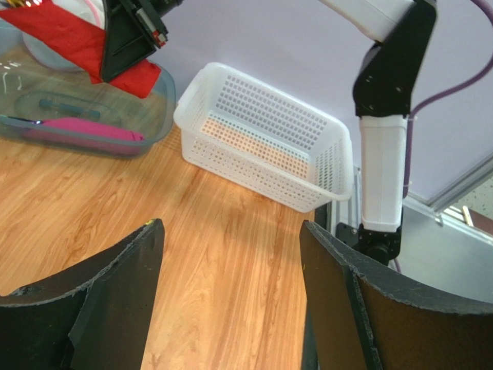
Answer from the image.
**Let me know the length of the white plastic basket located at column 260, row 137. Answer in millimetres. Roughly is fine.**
It comes to about 356 mm.

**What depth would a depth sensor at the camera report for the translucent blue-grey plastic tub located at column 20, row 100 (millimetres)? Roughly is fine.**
The depth is 599 mm.

